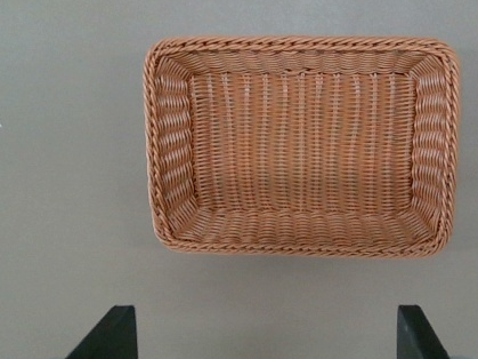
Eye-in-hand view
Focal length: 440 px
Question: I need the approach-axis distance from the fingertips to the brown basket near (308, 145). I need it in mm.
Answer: 389mm

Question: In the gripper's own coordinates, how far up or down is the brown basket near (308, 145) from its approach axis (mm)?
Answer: 31mm up

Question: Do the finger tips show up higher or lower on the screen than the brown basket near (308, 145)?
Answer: Lower

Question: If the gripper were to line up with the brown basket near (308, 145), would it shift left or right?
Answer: Right

